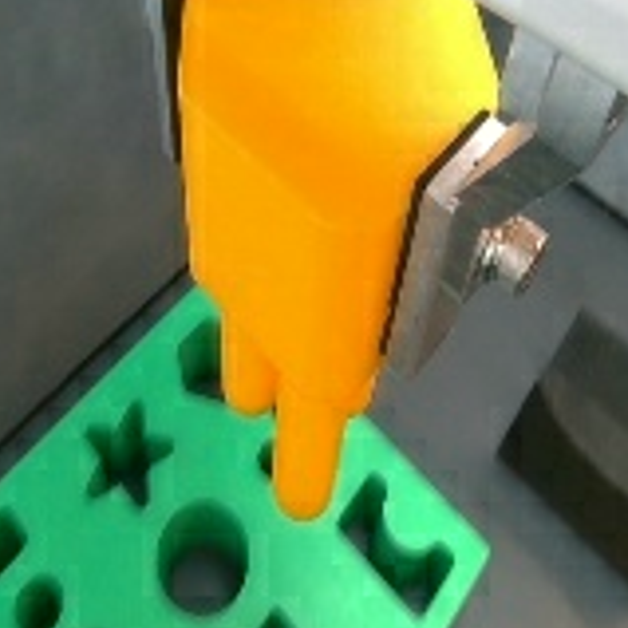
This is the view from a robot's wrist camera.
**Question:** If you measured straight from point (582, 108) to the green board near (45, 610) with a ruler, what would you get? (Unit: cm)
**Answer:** 35.3cm

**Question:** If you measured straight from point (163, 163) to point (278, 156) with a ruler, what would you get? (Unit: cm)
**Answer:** 38.4cm

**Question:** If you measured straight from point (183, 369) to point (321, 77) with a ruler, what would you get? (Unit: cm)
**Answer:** 32.3cm

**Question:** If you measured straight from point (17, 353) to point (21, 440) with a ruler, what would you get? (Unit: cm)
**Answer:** 4.6cm

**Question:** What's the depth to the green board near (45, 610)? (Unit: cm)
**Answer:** 34.4cm

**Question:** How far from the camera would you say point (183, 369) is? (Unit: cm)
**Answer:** 42.6cm

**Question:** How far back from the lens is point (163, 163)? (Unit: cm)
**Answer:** 47.6cm

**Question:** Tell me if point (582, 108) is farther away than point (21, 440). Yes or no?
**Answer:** no

